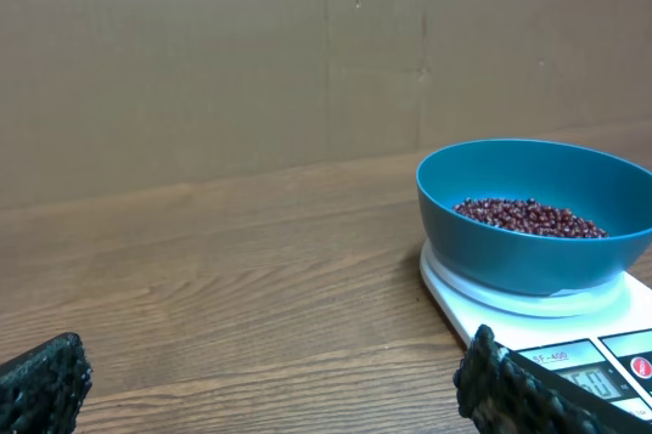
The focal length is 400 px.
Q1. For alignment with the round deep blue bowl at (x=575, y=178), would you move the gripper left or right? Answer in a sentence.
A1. With respect to the fingers, the round deep blue bowl at (x=575, y=178) is located on the right.

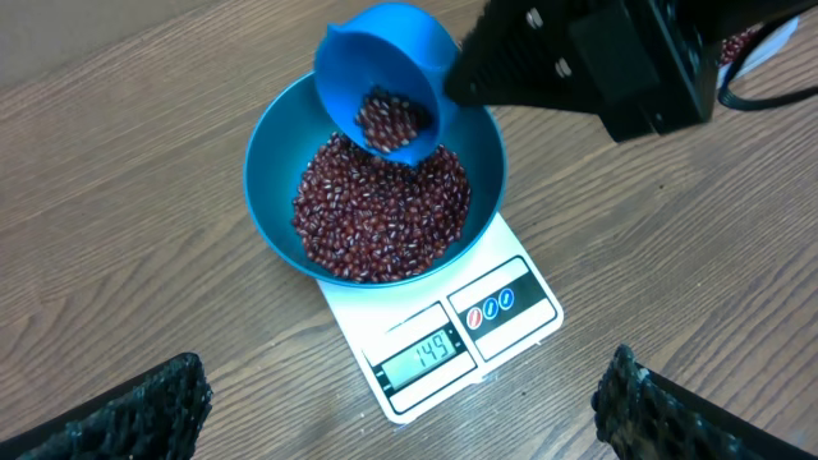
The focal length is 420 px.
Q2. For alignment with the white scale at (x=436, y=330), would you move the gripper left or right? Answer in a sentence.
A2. With respect to the fingers, the white scale at (x=436, y=330) is located on the right.

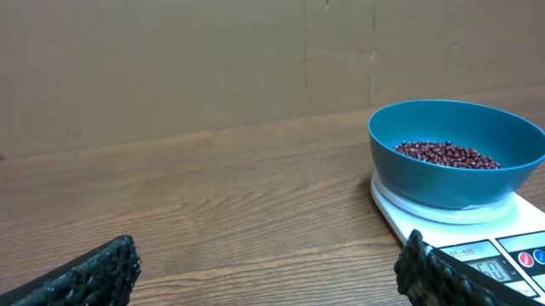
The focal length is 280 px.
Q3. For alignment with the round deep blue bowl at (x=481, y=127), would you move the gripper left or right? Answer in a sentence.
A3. With respect to the fingers, the round deep blue bowl at (x=481, y=127) is located on the right.

